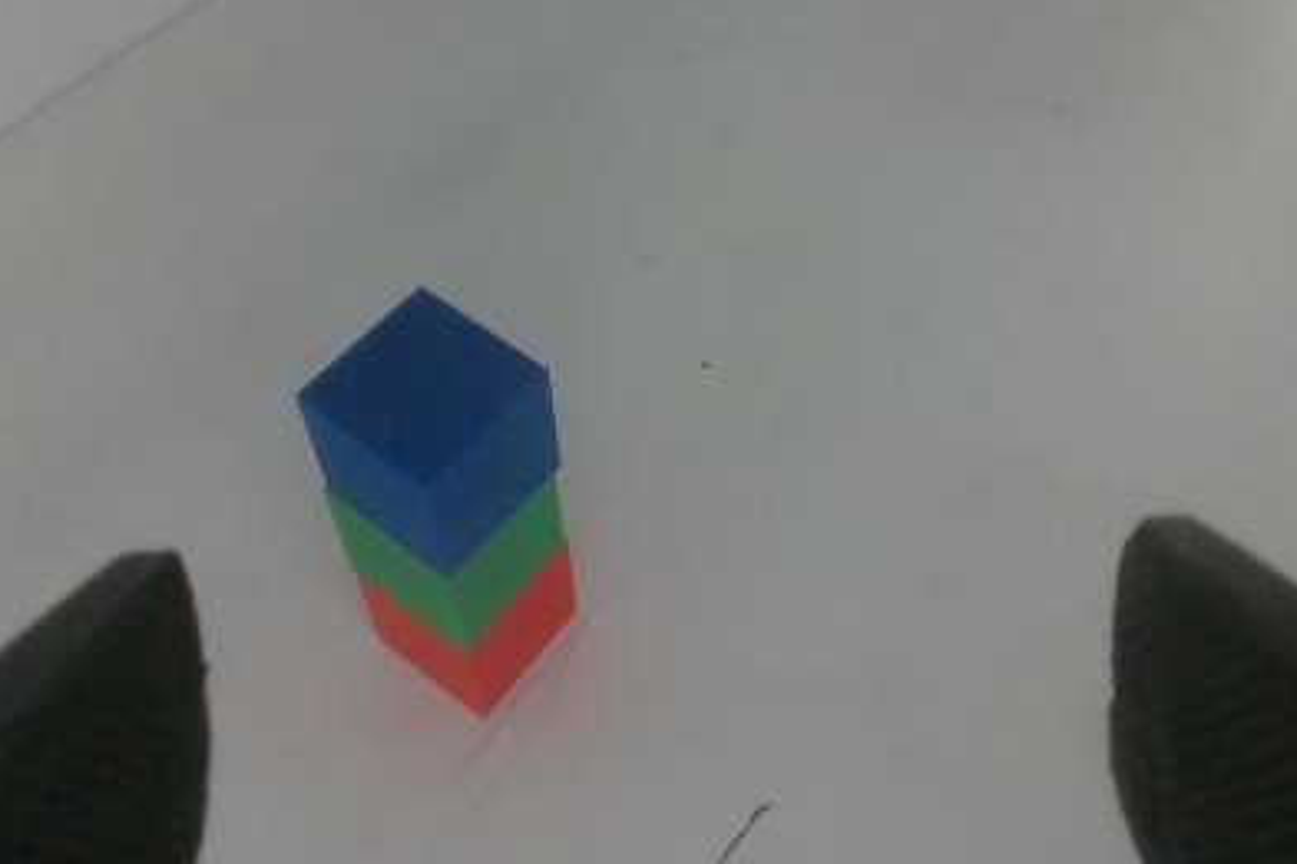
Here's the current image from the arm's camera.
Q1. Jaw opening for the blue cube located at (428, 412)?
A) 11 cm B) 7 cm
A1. B)

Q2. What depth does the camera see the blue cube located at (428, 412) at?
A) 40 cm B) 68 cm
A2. A)

